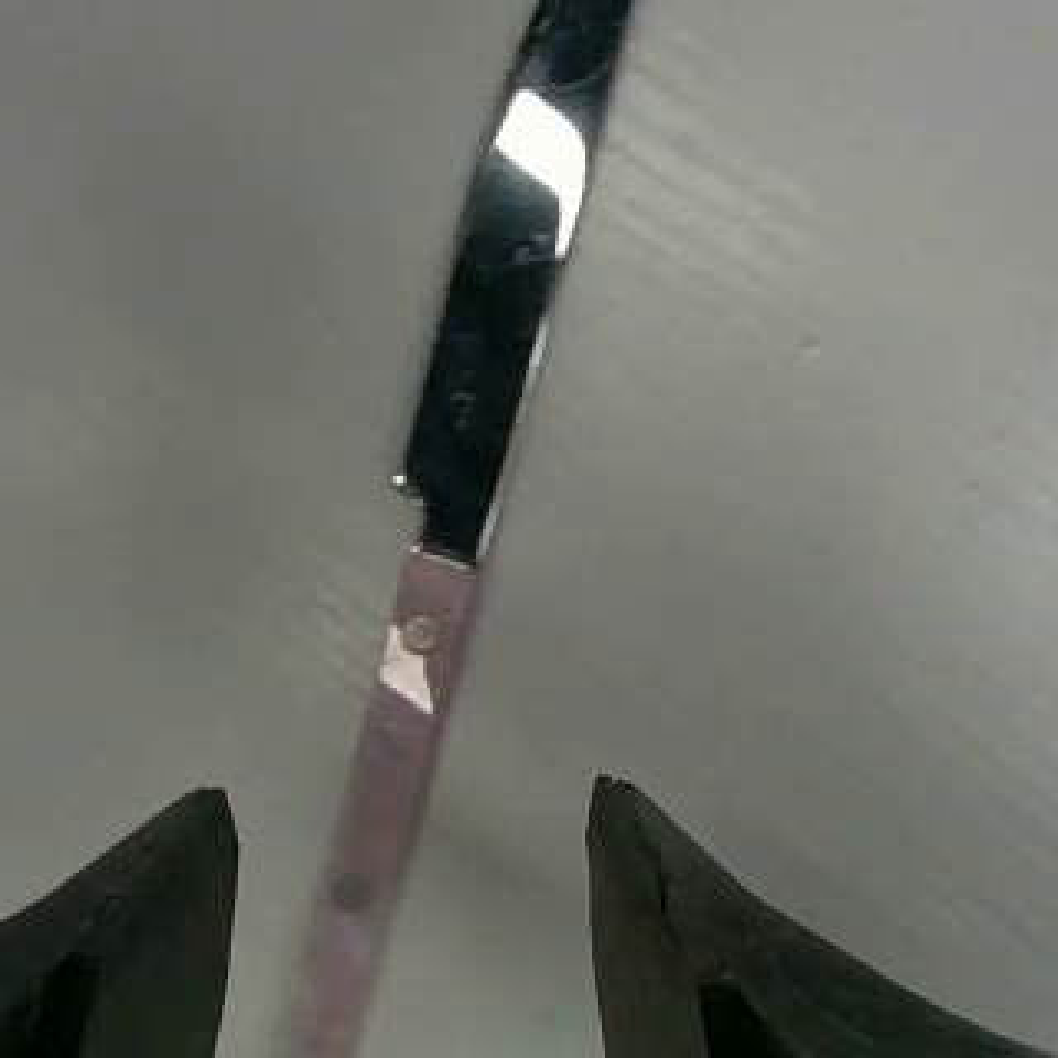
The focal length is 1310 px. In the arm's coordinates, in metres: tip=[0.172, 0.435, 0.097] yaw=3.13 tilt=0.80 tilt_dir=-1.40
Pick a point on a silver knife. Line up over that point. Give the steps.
Silver knife: at (520, 206)
Spot straight below the gripper: (503, 721)
Offset right in the picture ≈ 0.004 m
Offset up in the picture ≈ 0.082 m
Picture right, in the arm's axes = (cos(yaw), sin(yaw)) = (cos(3.13), sin(3.13)) = (-1.000, 0.012)
Picture up, in the arm's axes = (-sin(yaw), cos(yaw)) = (-0.012, -1.000)
Move = offset right * picture right + offset up * picture up = 0.004 * (-1.000, 0.012) + 0.082 * (-0.012, -1.000) = (-0.005, -0.082) m
Goal = tip + move = (0.172, 0.435) + (-0.005, -0.082) = (0.167, 0.353) m
Distance to move = sqrt((-0.005)^2 + (-0.082)^2) = 0.082 m
Already lined up (within 0.02 m)? 0.082 >= 0.02, so no
